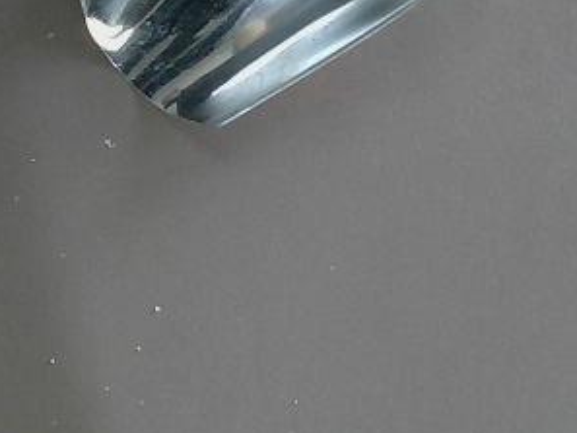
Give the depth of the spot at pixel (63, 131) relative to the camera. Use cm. The camera is 31.1 centimetres from the spot at pixel (63, 131).
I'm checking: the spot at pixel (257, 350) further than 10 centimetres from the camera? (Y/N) Y
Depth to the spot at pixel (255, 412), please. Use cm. 33.4 centimetres or so.
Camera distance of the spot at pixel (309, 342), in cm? It's 33.1 centimetres away.
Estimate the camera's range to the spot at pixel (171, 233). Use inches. About 12.6 inches.
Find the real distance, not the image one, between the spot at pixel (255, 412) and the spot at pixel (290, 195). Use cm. Approximately 8.1 centimetres.
